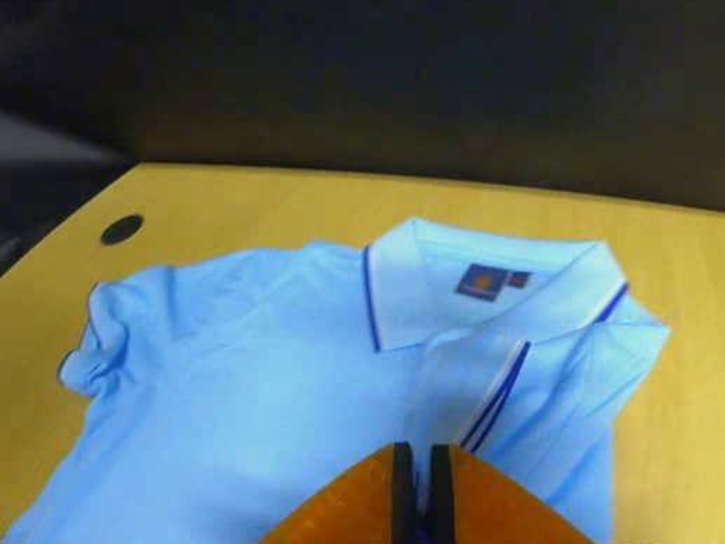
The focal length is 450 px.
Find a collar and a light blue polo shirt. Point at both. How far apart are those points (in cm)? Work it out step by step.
Collar: pixel (574, 297), depth ≈ 26.5 cm
Light blue polo shirt: pixel (268, 361), depth ≈ 24.9 cm
Offset in the image plane ≈ 19.0 cm
Depth offset = 26.5 − 24.9 = 1.6 cm
Total distance = √(offset in the image plane² + depth offset²) = √(19.0² + 1.6²) = 19.1 cm
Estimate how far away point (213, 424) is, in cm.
21.1
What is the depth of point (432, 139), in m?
0.350
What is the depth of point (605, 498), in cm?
15.5
